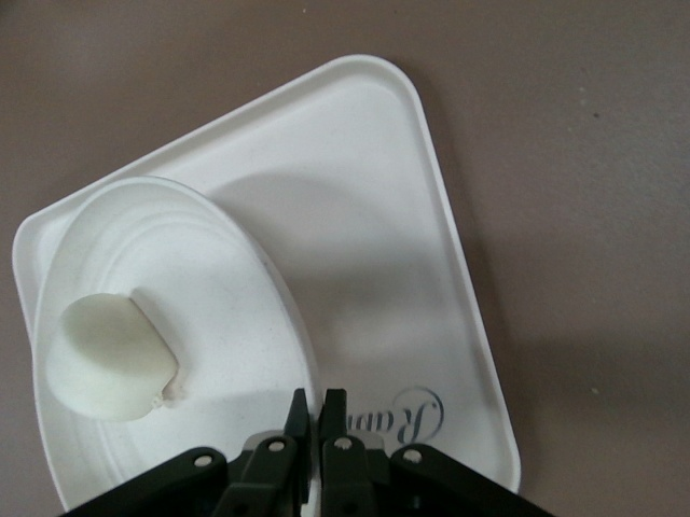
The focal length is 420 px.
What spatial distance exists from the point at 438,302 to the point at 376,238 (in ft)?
0.134

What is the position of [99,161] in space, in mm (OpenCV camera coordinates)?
(-163, -65, 271)

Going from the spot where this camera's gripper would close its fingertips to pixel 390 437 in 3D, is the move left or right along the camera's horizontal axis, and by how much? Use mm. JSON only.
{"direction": "right", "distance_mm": 32}

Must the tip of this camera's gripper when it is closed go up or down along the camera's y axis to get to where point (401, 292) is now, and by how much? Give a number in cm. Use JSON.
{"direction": "up", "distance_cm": 4.5}

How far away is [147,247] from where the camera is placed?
212 mm

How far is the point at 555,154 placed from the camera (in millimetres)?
170

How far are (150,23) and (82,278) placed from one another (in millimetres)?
156

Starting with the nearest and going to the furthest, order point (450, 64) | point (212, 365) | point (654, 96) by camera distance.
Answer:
point (654, 96), point (450, 64), point (212, 365)

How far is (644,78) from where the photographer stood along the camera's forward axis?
0.514 ft

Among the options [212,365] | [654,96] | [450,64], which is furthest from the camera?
[212,365]

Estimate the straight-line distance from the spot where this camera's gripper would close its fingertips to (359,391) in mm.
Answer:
46

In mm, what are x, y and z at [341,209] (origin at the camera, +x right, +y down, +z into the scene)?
(-3, -25, 204)

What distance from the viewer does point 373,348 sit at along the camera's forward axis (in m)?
0.202

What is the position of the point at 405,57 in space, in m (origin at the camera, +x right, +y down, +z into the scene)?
(0.027, -0.093, 0.191)

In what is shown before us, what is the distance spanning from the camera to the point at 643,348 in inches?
6.41

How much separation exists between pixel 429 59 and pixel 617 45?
0.073 meters

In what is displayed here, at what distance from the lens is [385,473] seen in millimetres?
110

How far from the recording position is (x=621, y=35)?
159mm

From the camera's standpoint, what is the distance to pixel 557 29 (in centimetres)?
16.7

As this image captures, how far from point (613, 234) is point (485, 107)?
2.91 inches

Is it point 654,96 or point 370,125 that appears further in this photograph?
point 370,125

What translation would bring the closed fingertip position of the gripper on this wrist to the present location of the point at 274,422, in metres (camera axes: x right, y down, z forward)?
(-0.023, 0.016, 0.029)

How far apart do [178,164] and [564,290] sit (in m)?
0.209

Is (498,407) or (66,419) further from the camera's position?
(66,419)

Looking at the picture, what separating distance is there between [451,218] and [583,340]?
0.244 feet

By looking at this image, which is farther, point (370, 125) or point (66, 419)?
point (66, 419)

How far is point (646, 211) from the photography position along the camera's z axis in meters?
0.159
